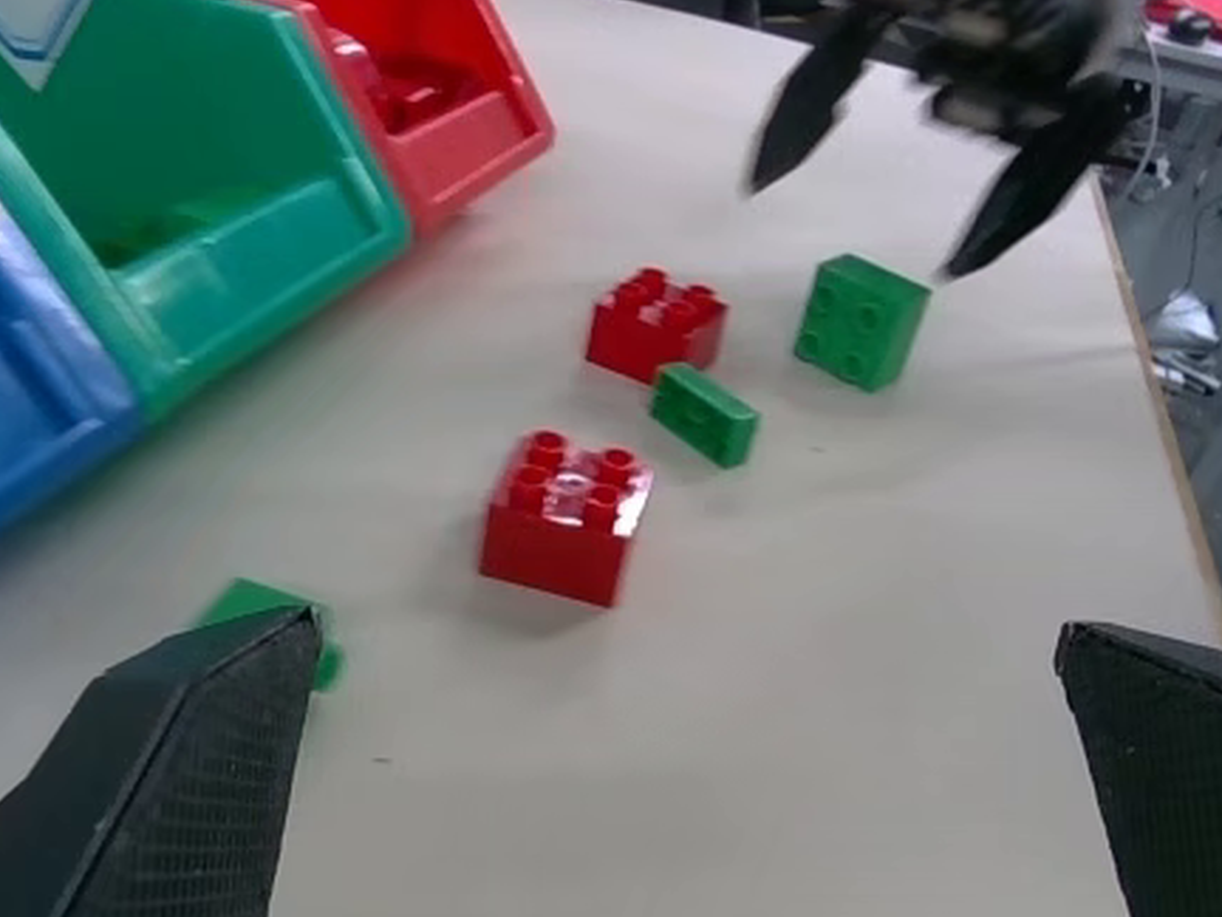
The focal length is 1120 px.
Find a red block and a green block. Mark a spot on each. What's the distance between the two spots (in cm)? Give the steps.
Red block: pixel (567, 505), depth ≈ 23.2 cm
Green block: pixel (861, 315), depth ≈ 33.4 cm
Offset across the image ≈ 10.6 cm
Depth offset = 33.4 - 23.2 = 10.2 cm
Straight-line distance = √(offset across the image² + depth offset²) = √(10.6² + 10.2²) = 14.7 cm
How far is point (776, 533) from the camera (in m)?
0.27
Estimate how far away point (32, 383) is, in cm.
19.4
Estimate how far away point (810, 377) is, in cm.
34.4
